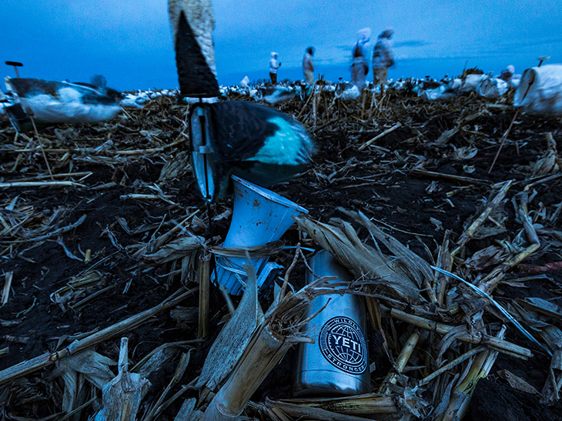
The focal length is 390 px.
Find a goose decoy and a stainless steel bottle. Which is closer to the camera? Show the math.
Goose decoy: at (228, 121), depth ≈ 71.2 cm
Stainless steel bottle: at (332, 339), depth ≈ 62.9 cm
Compare the depths: 62.9 < 71.2
Closer: stainless steel bottle
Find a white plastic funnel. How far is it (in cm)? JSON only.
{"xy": [253, 232], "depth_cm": 84.4}
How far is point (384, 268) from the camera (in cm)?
75.4
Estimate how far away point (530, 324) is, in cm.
74.4
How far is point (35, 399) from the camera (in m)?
0.681
